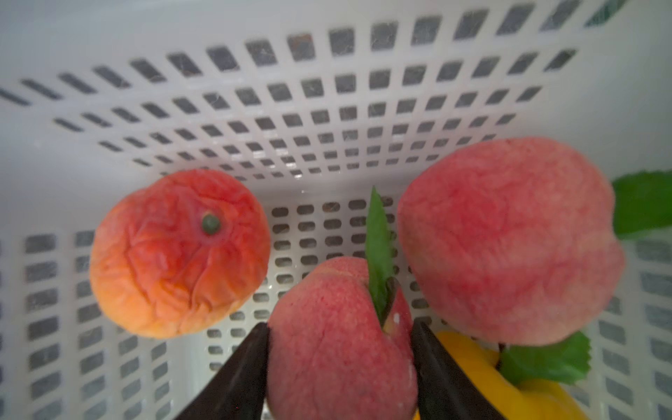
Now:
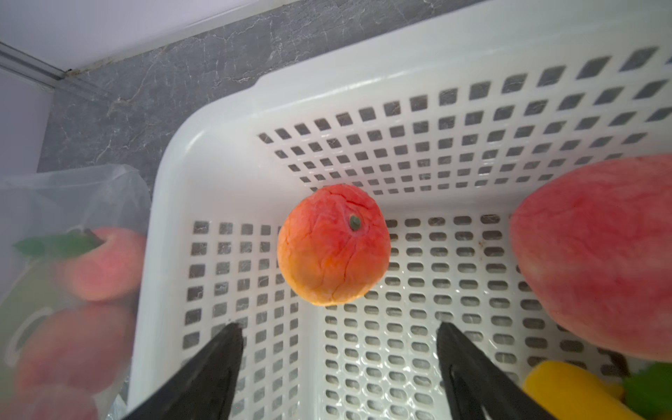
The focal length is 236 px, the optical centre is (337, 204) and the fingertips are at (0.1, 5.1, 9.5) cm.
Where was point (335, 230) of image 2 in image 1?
[171, 241]
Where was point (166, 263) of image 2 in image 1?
out of view
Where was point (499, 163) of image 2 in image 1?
[387, 143]
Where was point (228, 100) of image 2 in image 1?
out of view
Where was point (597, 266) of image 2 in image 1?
[468, 264]
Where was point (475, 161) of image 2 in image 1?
[361, 139]
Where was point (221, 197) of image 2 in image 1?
out of view
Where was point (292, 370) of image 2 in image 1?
[160, 409]
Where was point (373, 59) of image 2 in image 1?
out of view
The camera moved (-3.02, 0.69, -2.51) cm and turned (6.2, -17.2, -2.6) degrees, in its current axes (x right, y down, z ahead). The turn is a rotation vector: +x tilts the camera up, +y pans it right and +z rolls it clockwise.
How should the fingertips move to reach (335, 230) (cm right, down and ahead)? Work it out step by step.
Match in image 1: (171, 241)
Lens distortion: small
Corrected for the turn = (171, 241) rotated by (-6.2, 17.2, 2.6) degrees = (257, 255)
Disparity in x = 257 - 335 = -78 px
Pixels from centre = 257 - 337 = -80 px
Depth = (focal length × move right - pixels from centre × move ahead) / disparity = (236 × (-3.02) - (-80) × (-2.51)) / (-78) = (-712.72 - 200.8) / (-78) = -913.52 / (-78) = 11.7 cm
Right of the camera = (x - centre x) × depth / focal length = (335 - 337) × 11.7 / 236 = -0.1 cm
Down from the camera = (y - centre y) × depth / focal length = (230 - 204) × 11.7 / 236 = 1.3 cm
Offset = (right, down, depth) - fingertips = (-0.1, 1.3, 11.7) - (0.1, 5.1, 9.5) = (-0.2, -3.8, 2.2) cm
Would the fingertips close on that exact spot? no
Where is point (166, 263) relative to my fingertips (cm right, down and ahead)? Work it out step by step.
Match in image 1: out of view, so can't triangulate
Estimated depth ≈ 11.4 cm
Right of the camera ≈ -8.3 cm
Down from the camera ≈ 2.7 cm
Offset = (right, down, depth) - fingertips = (-8.3, 2.7, 11.4) - (0.1, 5.1, 9.5) = (-8.4, -2.4, 1.9) cm
Would the fingertips close on that exact spot? no
